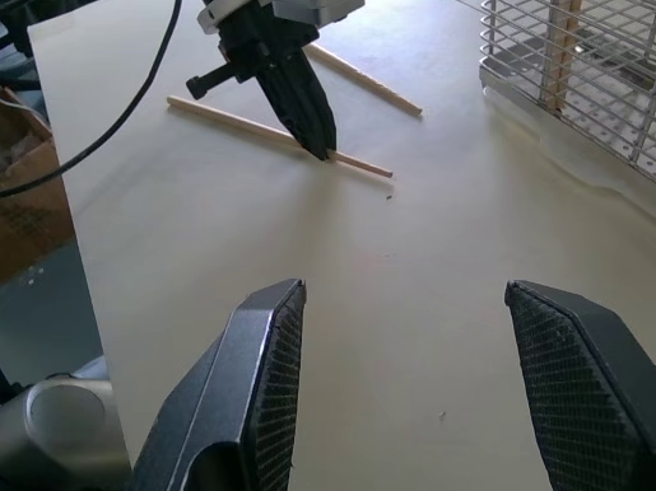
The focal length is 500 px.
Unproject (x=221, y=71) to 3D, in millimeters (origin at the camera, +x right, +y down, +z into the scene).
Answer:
(-71, -115, 334)

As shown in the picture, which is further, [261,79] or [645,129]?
[261,79]

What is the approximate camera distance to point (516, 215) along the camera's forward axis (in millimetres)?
289

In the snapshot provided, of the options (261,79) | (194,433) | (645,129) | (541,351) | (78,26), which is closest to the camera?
(194,433)

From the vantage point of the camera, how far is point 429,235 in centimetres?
29.2

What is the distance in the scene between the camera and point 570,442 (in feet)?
0.237

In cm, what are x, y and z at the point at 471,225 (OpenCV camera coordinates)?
(8.3, -1.1, 29.1)

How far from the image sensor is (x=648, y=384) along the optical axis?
63mm

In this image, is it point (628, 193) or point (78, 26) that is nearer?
point (628, 193)

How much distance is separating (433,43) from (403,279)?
257 mm

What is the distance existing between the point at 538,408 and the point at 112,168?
38.8 cm

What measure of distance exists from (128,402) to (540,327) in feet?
0.775

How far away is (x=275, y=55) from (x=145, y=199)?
14.2cm

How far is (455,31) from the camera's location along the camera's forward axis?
44.3cm

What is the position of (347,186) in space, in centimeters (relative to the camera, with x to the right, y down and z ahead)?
(1.3, -3.9, 33.4)

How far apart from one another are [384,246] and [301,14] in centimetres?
13.6

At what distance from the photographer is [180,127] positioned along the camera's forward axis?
1.384ft

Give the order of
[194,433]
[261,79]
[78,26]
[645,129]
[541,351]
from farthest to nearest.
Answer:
[78,26] > [261,79] > [645,129] > [541,351] > [194,433]

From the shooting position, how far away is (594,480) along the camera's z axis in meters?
0.065

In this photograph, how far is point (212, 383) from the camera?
68 millimetres

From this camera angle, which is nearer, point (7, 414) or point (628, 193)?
point (628, 193)

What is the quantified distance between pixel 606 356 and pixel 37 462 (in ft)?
1.301

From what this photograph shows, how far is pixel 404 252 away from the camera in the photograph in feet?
0.943
